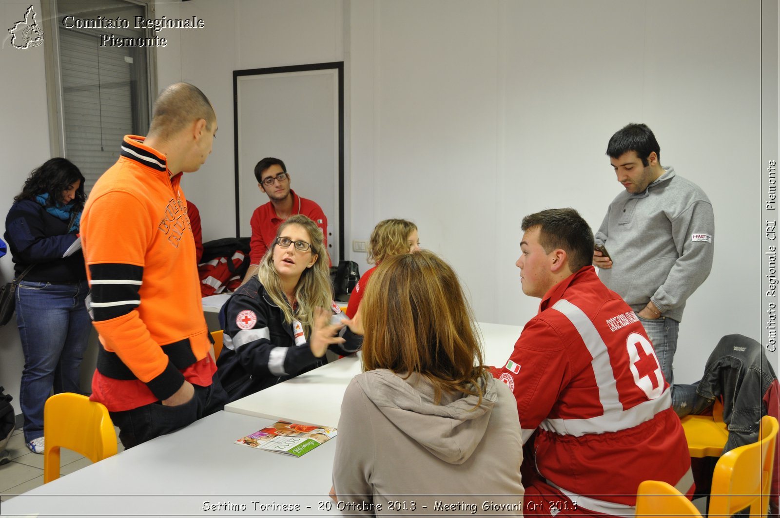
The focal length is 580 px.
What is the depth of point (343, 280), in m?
4.445
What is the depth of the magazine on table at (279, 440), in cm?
164.3
